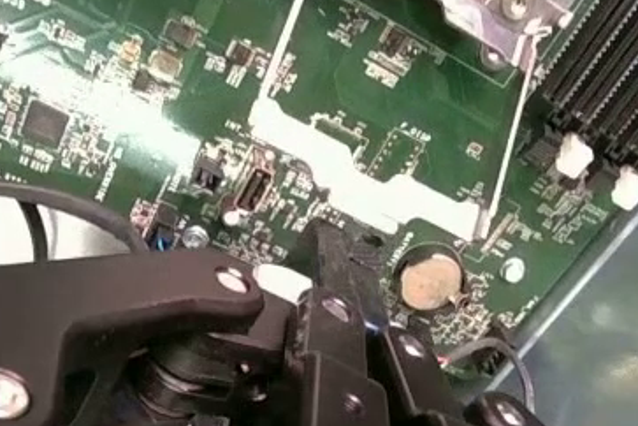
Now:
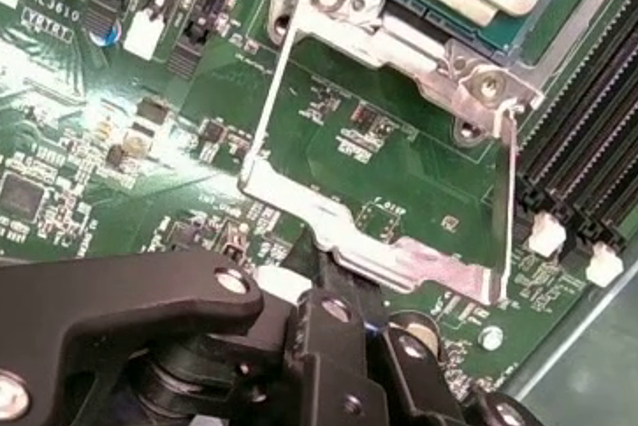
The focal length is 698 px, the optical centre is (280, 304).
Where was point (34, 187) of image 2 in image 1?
[59, 113]
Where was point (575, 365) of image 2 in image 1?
[595, 299]
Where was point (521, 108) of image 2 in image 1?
[548, 29]
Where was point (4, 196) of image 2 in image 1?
[28, 123]
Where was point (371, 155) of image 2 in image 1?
[398, 79]
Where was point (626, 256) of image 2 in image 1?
out of view
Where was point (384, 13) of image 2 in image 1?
out of view
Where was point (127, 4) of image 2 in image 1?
out of view
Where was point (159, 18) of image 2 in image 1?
out of view
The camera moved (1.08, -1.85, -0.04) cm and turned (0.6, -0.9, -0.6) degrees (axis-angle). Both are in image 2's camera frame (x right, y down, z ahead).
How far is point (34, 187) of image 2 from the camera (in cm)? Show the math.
Match in image 1: (59, 113)
Lens distortion: small
Without the rotation = (59, 113) rotated by (-0.6, 0.9, 0.6) degrees = (74, 120)
Disparity in y = 120 − 187 = -67 px
Pixels from centre = 120 − 304 = -184 px
Depth = (focal length × move down − pixels from centre × move ahead) ÷ disparity = (698 × (-1.85) − (-184) × (-0.04)) ÷ (-67) = (-1291.3 − 7.36) ÷ (-67) = -1298.66 ÷ (-67) = 19.4 cm
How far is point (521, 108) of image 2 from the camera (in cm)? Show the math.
Match in image 1: (548, 29)
Lens distortion: small
Without the rotation = (548, 29) rotated by (-0.6, 0.9, 0.6) degrees = (562, 39)
Disparity in y = 39 − 108 = -69 px
Pixels from centre = 39 − 304 = -265 px
Depth = (focal length × move down − pixels from centre × move ahead) ÷ disparity = (698 × (-1.85) − (-265) × (-0.04)) ÷ (-69) = (-1291.3 − 10.6) ÷ (-69) = -1301.9 ÷ (-69) = 18.9 cm
